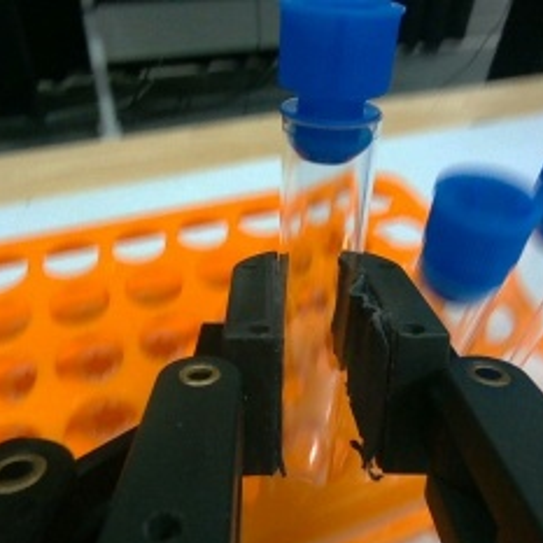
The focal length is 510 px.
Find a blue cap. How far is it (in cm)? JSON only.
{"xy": [483, 217], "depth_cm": 7.5}
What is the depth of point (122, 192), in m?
0.283
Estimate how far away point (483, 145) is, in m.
0.342
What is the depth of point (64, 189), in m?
0.315
